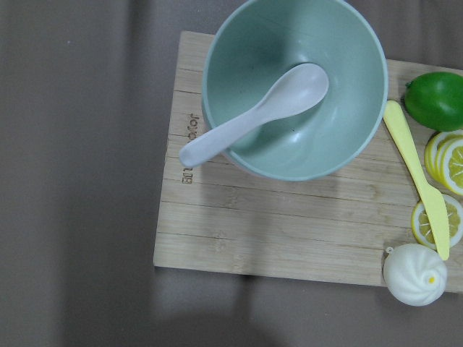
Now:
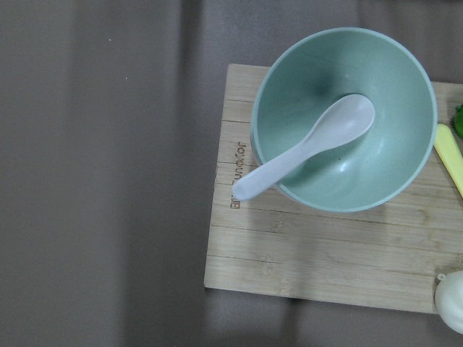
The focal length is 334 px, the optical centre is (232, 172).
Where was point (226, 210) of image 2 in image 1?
[178, 184]
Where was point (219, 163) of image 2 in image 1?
[170, 135]
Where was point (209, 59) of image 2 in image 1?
[160, 26]
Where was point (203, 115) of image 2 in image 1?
[154, 85]
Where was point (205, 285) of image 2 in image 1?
[155, 263]
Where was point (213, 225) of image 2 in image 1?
[163, 201]
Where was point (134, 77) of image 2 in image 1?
[77, 42]
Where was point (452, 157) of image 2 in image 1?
[401, 134]
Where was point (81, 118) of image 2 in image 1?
[16, 85]
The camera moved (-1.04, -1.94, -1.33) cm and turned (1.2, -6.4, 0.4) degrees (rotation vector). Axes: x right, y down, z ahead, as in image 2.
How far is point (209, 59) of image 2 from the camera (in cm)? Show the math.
In image 1: (160, 26)
Lens distortion: small
Without the rotation = (160, 26) rotated by (-1.2, 6.4, -0.4) degrees = (198, 37)
Parallax in y = 37 - 59 = -22 px
Pixels from centre = 37 - 172 = -135 px
Depth = (focal length * move down - pixels from centre * move ahead) / parallax = (334 * (-1.94) - (-135) * (-1.33)) / (-22) = (-647.96 - 179.55) / (-22) = -827.51 / (-22) = 37.6 cm
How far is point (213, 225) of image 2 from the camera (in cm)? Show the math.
In image 1: (163, 201)
Lens distortion: small
Without the rotation = (163, 201) rotated by (-1.2, 6.4, -0.4) degrees = (201, 208)
Parallax in y = 208 - 225 = -17 px
Pixels from centre = 208 - 172 = 36 px
Depth = (focal length * move down - pixels from centre * move ahead) / parallax = (334 * (-1.94) - 36 * (-1.33)) / (-17) = (-647.96 - (-47.88)) / (-17) = -600.08 / (-17) = 35.3 cm
